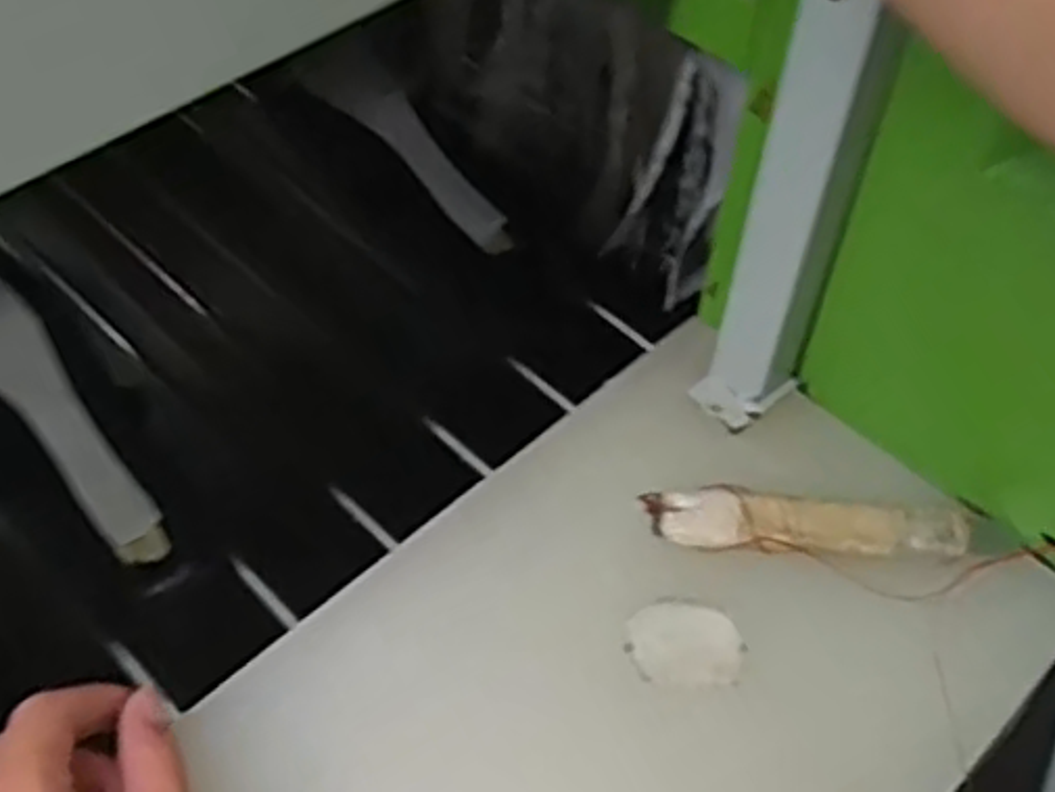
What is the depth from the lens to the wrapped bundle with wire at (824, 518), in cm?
53.9
